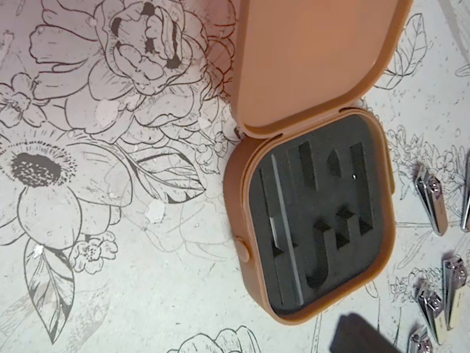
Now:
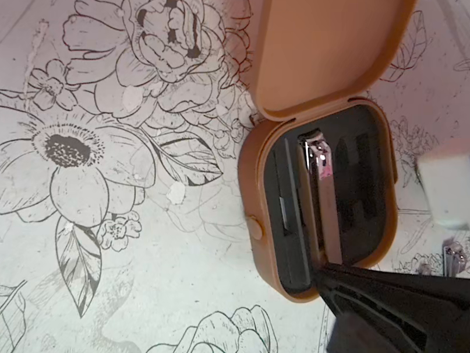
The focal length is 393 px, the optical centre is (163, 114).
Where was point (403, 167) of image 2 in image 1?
[401, 178]
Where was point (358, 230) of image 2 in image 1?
[352, 246]
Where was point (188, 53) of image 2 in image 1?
[168, 64]
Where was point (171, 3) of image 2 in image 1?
[148, 10]
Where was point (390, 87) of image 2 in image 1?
[387, 95]
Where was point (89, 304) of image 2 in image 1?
[62, 330]
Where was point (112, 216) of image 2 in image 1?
[85, 237]
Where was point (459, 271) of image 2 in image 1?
[459, 285]
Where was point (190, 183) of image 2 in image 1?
[170, 200]
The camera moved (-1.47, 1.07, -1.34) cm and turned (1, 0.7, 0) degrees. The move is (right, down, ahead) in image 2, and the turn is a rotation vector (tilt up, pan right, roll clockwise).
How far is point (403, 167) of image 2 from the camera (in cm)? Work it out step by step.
Match in image 1: (401, 178)
Lens distortion: small
Without the rotation = (401, 178) rotated by (-1, -0.7, 0) degrees = (395, 185)
Disparity in y = 185 - 167 = 18 px
Pixels from centre = 185 - 114 = 71 px
Depth = (focal length · move down - pixels from centre · move ahead) / disparity = (393 · 1.07 - 71 · (-1.34)) / 18 = (420.51 - (-95.14)) / 18 = 515.65 / 18 = 28.6 cm
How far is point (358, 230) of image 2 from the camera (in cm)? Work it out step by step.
Match in image 1: (352, 246)
Lens distortion: small, but non-square pixels can throw off triangulation
Depth ≈ 26.4 cm
